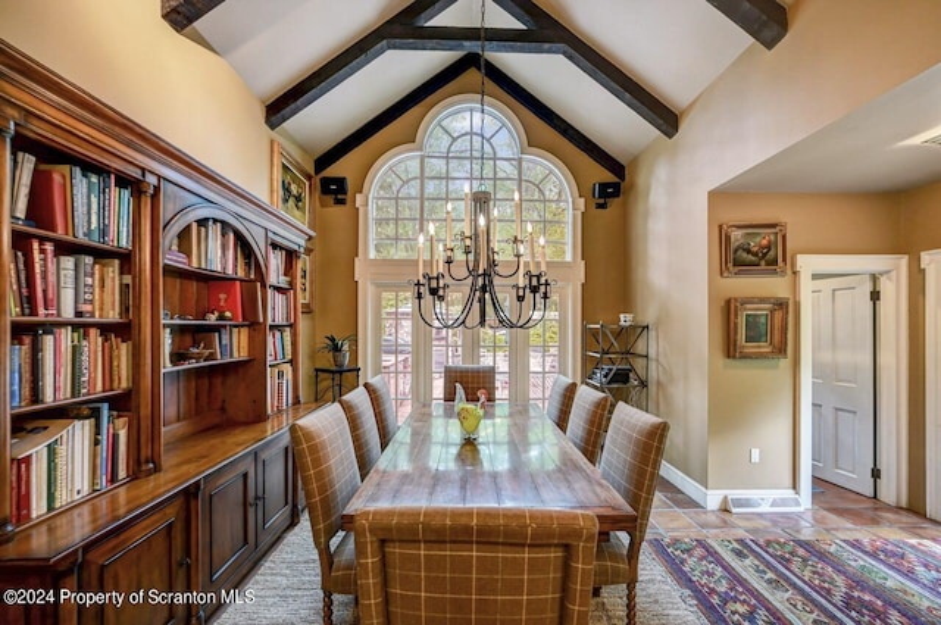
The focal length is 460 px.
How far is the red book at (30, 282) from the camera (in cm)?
163.5
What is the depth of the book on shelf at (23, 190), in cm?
159.0
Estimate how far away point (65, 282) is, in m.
1.778
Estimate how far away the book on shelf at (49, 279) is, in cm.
169.3
